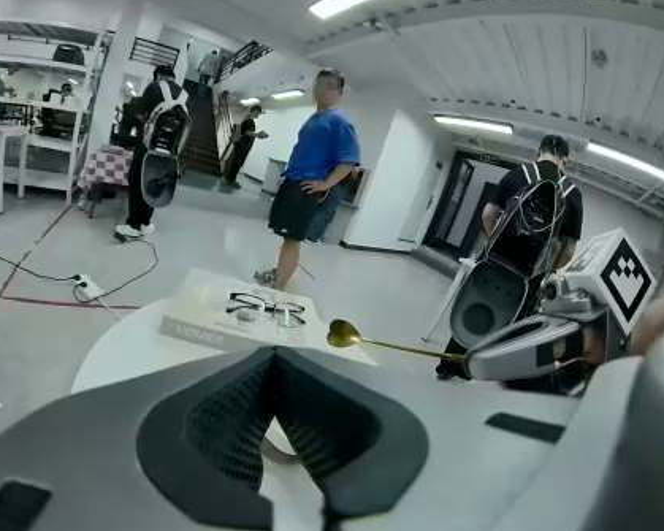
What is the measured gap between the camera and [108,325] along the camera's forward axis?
853 millimetres

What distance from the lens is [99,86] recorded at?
4.580ft

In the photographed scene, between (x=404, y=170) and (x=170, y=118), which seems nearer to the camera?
(x=170, y=118)

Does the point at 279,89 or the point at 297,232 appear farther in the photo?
the point at 279,89

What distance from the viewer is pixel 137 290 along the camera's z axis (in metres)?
1.151

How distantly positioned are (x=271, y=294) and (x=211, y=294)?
13.4 centimetres

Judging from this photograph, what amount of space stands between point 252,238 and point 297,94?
351.8 centimetres

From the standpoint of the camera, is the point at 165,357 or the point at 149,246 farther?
the point at 149,246

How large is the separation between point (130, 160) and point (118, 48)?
5.522 ft

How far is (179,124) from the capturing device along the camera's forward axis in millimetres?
1399

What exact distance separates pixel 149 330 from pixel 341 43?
3.515 m

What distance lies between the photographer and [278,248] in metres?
2.851

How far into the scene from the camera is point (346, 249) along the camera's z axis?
4.052 m

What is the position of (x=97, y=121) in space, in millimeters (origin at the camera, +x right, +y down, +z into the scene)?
(-2620, -1640, 1567)

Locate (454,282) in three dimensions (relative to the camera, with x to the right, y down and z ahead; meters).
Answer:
(1.023, 0.159, 2.002)

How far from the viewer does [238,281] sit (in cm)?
47.4

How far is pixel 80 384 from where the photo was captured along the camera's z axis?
168 millimetres
